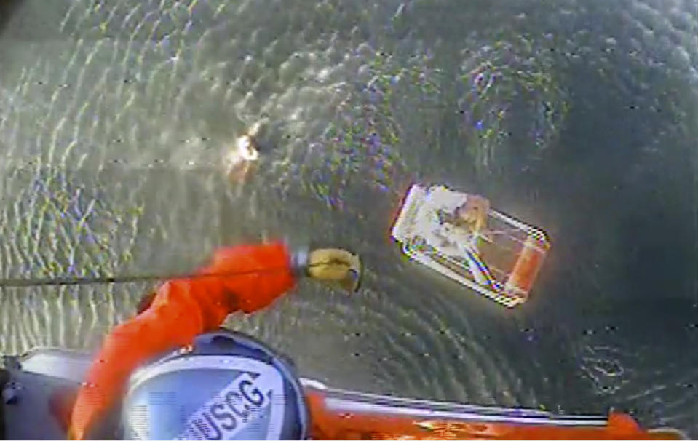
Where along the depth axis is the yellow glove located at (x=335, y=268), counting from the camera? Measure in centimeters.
460.3 cm

